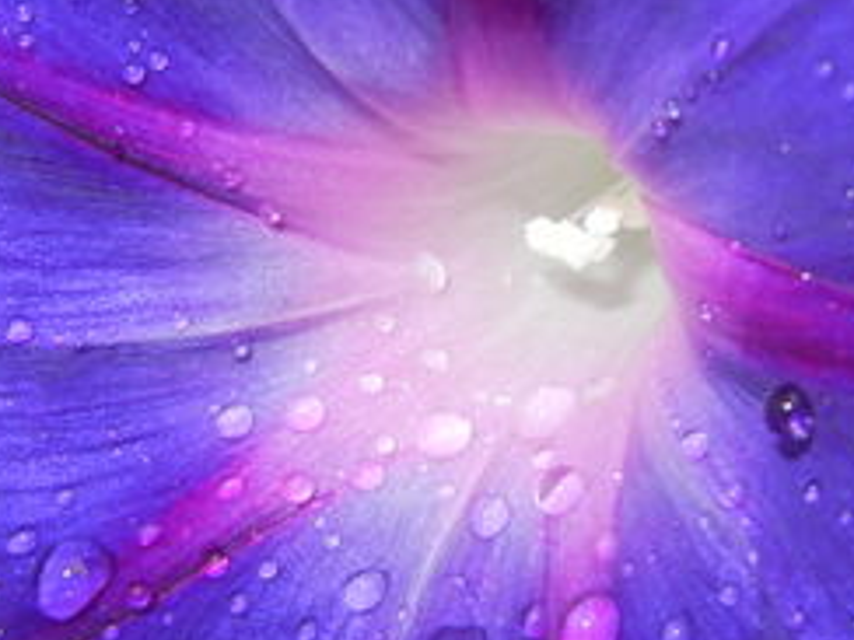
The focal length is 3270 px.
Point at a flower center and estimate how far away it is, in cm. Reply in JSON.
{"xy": [540, 253], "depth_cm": 18.4}
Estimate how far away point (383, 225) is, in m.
0.178
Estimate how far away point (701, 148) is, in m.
0.153
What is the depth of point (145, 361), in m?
0.172
